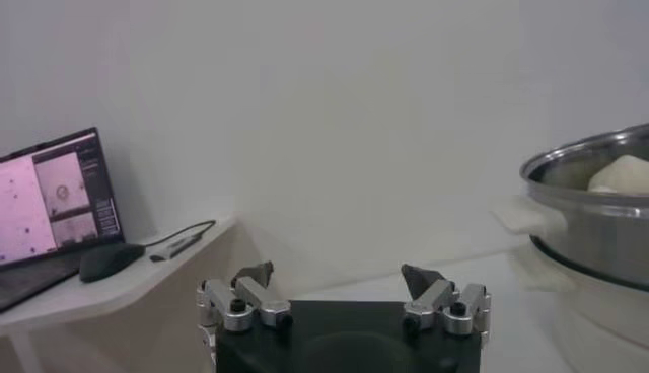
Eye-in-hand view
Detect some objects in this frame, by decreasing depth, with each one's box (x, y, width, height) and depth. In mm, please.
laptop: [0, 128, 125, 184], 743 mm
black computer mouse: [79, 243, 66, 40], 506 mm
silver steamer pot: [493, 124, 156, 167], 252 mm

